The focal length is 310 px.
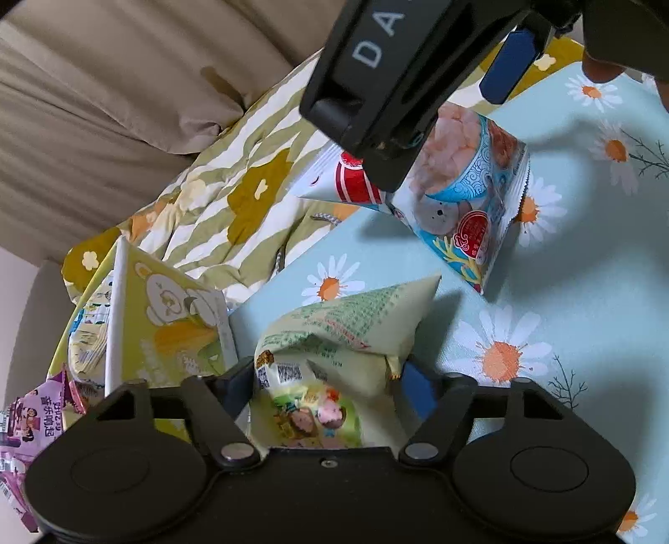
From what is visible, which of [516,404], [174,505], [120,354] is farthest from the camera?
[120,354]

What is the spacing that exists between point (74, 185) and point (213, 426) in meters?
1.550

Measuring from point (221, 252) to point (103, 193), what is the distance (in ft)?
3.166

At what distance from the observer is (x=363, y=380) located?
0.126 metres

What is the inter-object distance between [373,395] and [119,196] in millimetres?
1530

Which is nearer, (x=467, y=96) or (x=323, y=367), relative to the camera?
(x=323, y=367)

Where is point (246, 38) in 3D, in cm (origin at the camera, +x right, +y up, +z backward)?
(-31.6, 95.3, -85.7)

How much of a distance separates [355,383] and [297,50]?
1.358m

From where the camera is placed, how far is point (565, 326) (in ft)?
0.406

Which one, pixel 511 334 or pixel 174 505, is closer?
pixel 174 505

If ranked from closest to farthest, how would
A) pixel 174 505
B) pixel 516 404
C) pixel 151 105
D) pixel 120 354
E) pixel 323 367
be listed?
1. pixel 174 505
2. pixel 516 404
3. pixel 323 367
4. pixel 120 354
5. pixel 151 105

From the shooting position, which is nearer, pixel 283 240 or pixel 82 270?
pixel 283 240

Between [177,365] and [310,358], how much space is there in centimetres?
11.0

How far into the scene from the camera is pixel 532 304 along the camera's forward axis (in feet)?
0.454

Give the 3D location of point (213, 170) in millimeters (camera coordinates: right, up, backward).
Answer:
(-373, 389, -903)

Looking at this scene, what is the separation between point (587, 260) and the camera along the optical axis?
0.409 feet

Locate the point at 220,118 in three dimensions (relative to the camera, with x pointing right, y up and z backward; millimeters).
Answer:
(-428, 674, -1030)

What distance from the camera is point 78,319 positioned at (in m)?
0.180

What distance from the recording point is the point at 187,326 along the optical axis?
21.8 centimetres

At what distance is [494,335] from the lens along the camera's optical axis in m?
0.146

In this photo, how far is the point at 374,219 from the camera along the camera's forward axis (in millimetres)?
221

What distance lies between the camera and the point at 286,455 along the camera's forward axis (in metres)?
0.061

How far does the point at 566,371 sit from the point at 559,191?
0.106m
